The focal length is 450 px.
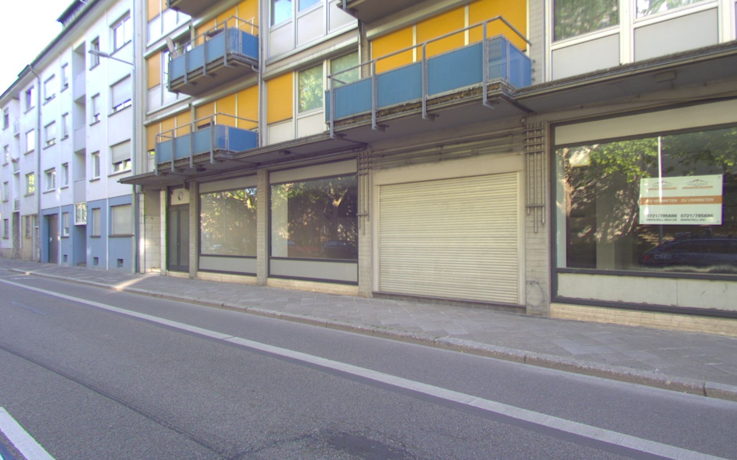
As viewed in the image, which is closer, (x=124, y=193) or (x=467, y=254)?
(x=467, y=254)

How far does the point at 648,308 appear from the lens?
707 cm

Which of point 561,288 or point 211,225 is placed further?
point 211,225

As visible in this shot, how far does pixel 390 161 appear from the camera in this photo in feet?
33.6

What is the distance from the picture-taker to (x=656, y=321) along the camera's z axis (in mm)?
6971

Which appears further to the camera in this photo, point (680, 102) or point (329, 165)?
point (329, 165)

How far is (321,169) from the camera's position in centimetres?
1161

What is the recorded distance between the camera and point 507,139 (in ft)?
27.2

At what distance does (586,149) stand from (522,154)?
1.03m

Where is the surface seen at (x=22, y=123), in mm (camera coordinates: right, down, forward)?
(-25043, -7500, 31215)

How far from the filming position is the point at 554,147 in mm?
7991

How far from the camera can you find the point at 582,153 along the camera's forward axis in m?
8.01

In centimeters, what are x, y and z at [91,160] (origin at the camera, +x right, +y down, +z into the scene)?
(-1409, -343, 2215)

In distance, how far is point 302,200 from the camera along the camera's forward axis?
19.5m

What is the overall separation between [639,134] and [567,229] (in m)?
1.97

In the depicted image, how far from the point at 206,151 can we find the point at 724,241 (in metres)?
19.0

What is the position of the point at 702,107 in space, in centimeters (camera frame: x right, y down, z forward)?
(482, -172, 665)

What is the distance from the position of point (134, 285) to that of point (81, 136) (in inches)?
518

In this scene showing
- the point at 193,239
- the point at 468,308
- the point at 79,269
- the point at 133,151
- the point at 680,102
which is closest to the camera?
the point at 680,102

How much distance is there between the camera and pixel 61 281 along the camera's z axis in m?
17.8

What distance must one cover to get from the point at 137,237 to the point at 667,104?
18.4 meters

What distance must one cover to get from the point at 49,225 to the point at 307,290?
24.9 metres

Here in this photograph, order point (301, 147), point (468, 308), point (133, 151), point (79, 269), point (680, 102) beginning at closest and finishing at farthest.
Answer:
point (680, 102), point (468, 308), point (301, 147), point (133, 151), point (79, 269)
